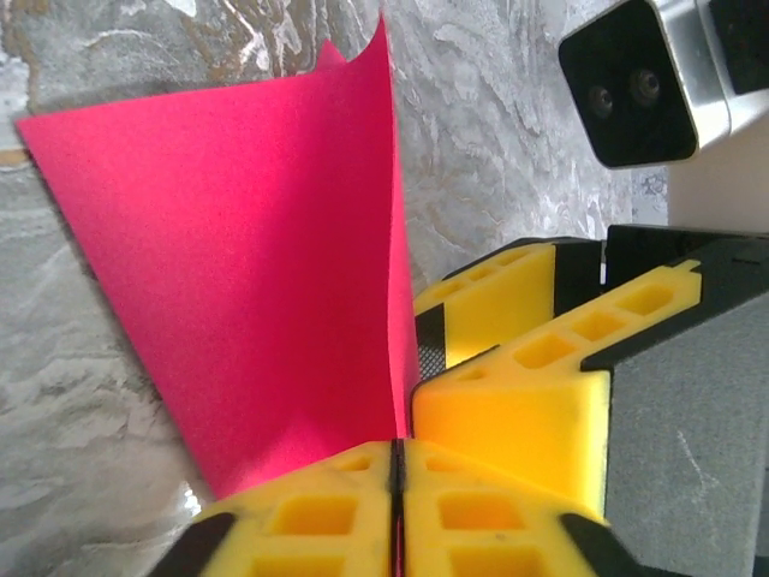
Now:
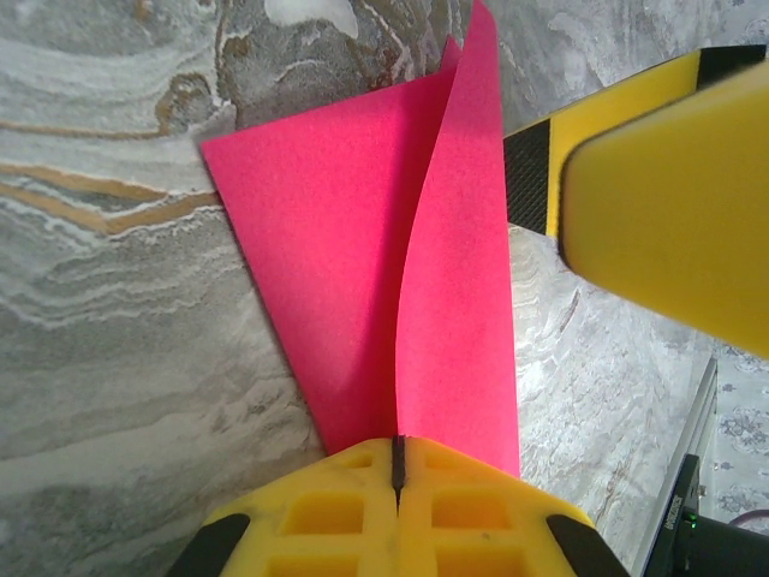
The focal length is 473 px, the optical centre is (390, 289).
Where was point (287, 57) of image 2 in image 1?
[101, 23]
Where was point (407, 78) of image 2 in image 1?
[260, 65]
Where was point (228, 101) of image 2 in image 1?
[18, 58]
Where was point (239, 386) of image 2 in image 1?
[28, 364]
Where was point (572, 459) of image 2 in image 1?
hidden
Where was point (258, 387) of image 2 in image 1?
[56, 367]
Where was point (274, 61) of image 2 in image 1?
[83, 26]
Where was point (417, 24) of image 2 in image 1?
[272, 13]
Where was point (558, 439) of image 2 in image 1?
hidden
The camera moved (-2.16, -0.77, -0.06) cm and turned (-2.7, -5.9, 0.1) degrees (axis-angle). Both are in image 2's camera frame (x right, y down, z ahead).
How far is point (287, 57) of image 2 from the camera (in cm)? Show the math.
Same point in image 1: (101, 23)
Lens distortion: small
With the camera's turn undone = (101, 23) rotated by (2.7, 5.9, -0.1) degrees = (157, 9)
Parallax in x = 157 - 287 = -130 px
Pixels from centre = 157 - 390 = -233 px
Depth = (focal length * move right - pixels from centre * move ahead) / parallax = (473 * (-2.16) - (-233) * (-0.06)) / (-130) = (-1021.68 - 13.98) / (-130) = -1035.66 / (-130) = 8.0 cm
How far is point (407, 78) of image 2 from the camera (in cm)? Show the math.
Same point in image 1: (260, 65)
Lens distortion: small
With the camera's turn undone = (260, 65) rotated by (2.7, 5.9, -0.1) degrees = (308, 43)
Parallax in x = 308 - 407 = -99 px
Pixels from centre = 308 - 390 = -82 px
Depth = (focal length * move right - pixels from centre * move ahead) / parallax = (473 * (-2.16) - (-82) * (-0.06)) / (-99) = (-1021.68 - 4.92) / (-99) = -1026.6 / (-99) = 10.4 cm
